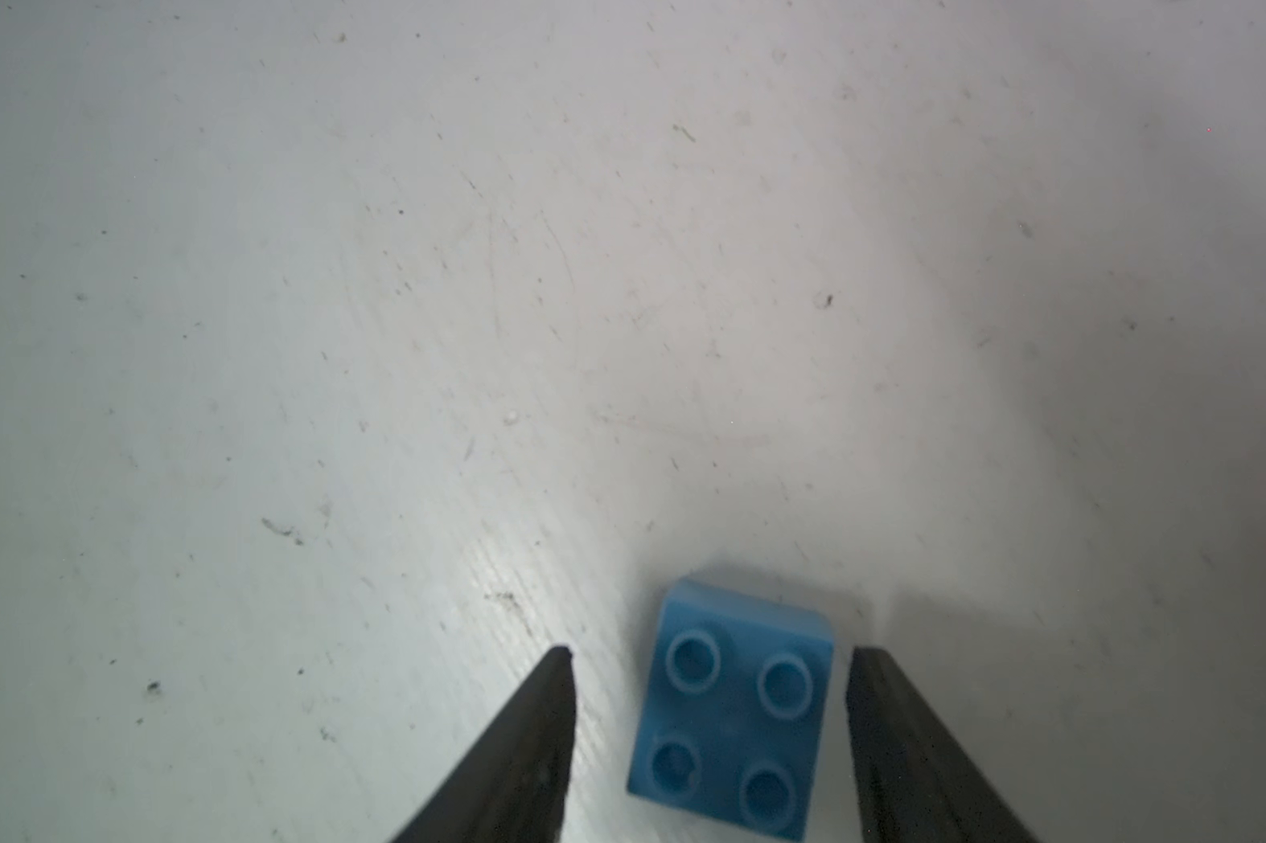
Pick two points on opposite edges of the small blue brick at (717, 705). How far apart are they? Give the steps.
Actual span ≈ 3.0 cm
Edges: (646, 692), (820, 726)
Span in pixels = √((820 − 646)² + (726 − 692)²) = 177 px
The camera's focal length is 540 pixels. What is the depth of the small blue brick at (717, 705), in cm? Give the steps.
Depth = focal length × actual span ÷ span in pixels = 540 × 3.0 ÷ 177 = 9.2 cm
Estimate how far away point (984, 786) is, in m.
0.066
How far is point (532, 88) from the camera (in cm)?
13.9
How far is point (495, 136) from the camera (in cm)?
13.7
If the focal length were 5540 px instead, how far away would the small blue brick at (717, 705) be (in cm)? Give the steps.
Depth = focal length × actual span ÷ span in pixels = 5540 × 3.0 ÷ 177 = 93.9 cm
